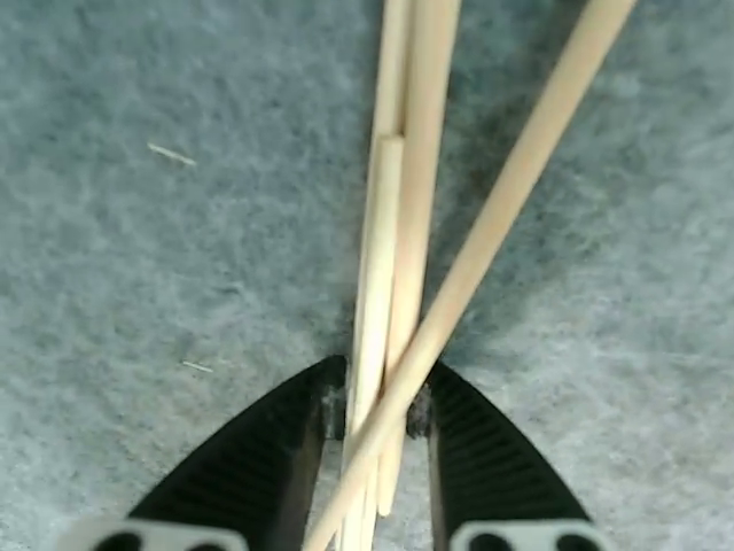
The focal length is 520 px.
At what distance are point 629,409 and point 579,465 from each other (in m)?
0.022

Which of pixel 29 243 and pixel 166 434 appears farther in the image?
pixel 166 434

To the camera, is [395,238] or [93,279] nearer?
[395,238]

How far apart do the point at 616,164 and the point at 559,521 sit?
0.197 feet

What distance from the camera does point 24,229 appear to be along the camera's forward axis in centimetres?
10.7

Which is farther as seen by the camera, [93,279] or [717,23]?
[93,279]

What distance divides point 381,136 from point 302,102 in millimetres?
15

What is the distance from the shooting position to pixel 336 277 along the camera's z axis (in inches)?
4.25

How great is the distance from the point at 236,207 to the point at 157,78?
0.084 ft

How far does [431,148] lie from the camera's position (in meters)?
0.087

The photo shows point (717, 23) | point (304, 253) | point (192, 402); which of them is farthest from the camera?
point (192, 402)

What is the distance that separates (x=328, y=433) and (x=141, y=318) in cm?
5.0

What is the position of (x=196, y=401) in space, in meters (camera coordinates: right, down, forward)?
(-0.046, 0.031, 0.130)

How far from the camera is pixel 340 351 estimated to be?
117mm

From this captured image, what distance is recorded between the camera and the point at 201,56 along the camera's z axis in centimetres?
8.7

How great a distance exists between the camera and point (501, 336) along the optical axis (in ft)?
0.371

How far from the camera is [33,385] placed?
0.131 metres

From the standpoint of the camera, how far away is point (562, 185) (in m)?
0.094

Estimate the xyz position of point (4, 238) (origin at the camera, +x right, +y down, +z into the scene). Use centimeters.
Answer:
(-7.9, -0.8, 10.9)

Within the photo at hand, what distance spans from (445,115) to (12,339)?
113 millimetres

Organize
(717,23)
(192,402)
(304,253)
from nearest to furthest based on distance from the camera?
(717,23)
(304,253)
(192,402)

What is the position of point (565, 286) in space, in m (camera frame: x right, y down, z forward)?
(0.037, 0.002, 0.105)

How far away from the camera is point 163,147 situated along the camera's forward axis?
96 mm
